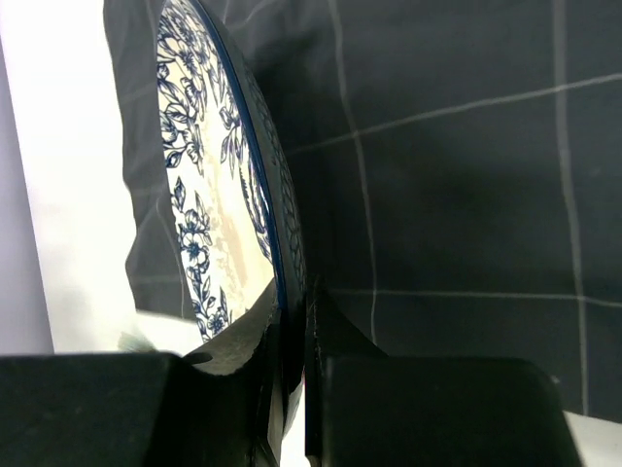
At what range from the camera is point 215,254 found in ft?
0.831

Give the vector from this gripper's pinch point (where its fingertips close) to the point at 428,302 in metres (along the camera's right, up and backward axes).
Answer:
(0.064, -0.014, -0.046)

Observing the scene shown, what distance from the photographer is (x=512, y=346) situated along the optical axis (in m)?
0.172

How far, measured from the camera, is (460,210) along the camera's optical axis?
0.583 feet

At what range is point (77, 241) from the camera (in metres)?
0.505

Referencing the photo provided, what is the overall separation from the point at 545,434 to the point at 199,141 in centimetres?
23.3

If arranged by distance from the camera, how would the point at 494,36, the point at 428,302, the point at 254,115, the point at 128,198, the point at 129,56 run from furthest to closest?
1. the point at 128,198
2. the point at 129,56
3. the point at 428,302
4. the point at 494,36
5. the point at 254,115

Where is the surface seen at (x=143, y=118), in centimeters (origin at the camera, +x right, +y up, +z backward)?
(-15.4, 10.7, -34.7)

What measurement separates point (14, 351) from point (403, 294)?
26.47 inches

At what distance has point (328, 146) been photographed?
217 millimetres

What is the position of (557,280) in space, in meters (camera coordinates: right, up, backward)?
(0.101, -0.018, -0.157)

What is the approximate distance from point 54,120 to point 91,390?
58.9cm

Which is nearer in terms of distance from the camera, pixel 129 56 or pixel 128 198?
pixel 129 56

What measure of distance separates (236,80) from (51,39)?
49.9 centimetres

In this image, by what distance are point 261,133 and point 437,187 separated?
100mm

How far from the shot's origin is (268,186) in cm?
11.3

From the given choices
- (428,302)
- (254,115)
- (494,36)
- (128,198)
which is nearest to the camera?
(254,115)

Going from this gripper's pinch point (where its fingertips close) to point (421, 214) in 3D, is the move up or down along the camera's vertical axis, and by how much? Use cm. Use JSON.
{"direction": "up", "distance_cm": 3.0}

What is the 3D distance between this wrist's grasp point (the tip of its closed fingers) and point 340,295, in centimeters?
8.4

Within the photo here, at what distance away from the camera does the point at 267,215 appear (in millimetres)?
111

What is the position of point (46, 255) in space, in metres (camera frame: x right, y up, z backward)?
(-0.420, -0.030, -0.598)

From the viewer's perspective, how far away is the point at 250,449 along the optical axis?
6.1cm

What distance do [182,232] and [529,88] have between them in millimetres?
227

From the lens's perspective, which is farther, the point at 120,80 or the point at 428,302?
the point at 120,80

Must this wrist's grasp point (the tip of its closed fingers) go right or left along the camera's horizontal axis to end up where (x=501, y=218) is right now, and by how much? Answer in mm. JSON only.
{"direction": "right", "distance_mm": 88}

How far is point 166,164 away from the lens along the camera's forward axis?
268mm
